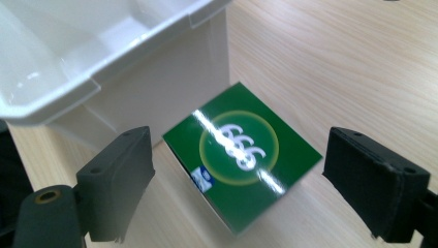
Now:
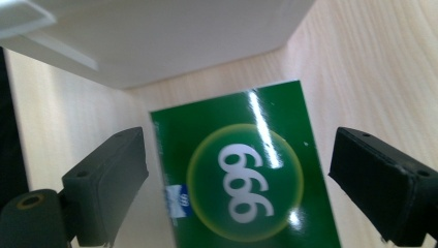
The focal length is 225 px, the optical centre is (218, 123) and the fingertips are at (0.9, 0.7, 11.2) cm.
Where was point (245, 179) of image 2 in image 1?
[238, 143]
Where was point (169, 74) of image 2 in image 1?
[160, 135]
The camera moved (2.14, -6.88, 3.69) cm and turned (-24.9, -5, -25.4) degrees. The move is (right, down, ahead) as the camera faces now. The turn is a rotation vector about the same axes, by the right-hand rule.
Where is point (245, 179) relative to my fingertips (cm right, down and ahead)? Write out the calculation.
Match in image 1: (238, 143)
Lens distortion: small
Corrected for the turn = (238, 143) rotated by (24.9, 5, 25.4) degrees = (270, 57)
Disparity in y = 57 - 179 = -122 px
Pixels from centre = 57 - 123 = -66 px
Depth = (focal length · move down - pixels from centre · move ahead) / disparity = (225 · (-6.88) - (-66) · 3.69) / (-122) = (-1548 - (-243.54)) / (-122) = -1304.46 / (-122) = 10.7 cm
Right of the camera = (x - centre x) · depth / focal length = (245 - 218) · 10.7 / 225 = 1.3 cm
Down from the camera = (y - centre y) · depth / focal length = (179 - 123) · 10.7 / 225 = 2.7 cm
From the fingertips = (right, down, depth) - fingertips = (1.3, 2.7, 10.7) - (0.9, 0.7, 11.2) = (0.4, 2.0, -0.5) cm
Between the fingers? maybe
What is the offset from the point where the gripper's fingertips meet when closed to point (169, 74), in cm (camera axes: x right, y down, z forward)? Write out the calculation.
Match in image 1: (160, 135)
Lens distortion: small
Corrected for the turn = (160, 135) rotated by (24.9, 5, 25.4) degrees = (199, 12)
Disparity in y = 12 - 74 = -62 px
Pixels from centre = 12 - 123 = -111 px
Depth = (focal length · move down - pixels from centre · move ahead) / disparity = (225 · (-6.88) - (-111) · 3.69) / (-62) = (-1548 - (-409.59)) / (-62) = -1138.41 / (-62) = 18.4 cm
Right of the camera = (x - centre x) · depth / focal length = (169 - 218) · 18.4 / 225 = -4.0 cm
Down from the camera = (y - centre y) · depth / focal length = (74 - 123) · 18.4 / 225 = -4.0 cm
From the fingertips = (right, down, depth) - fingertips = (-4.0, -4.0, 18.4) - (0.9, 0.7, 11.2) = (-4.9, -4.7, 7.2) cm
Between the fingers? no
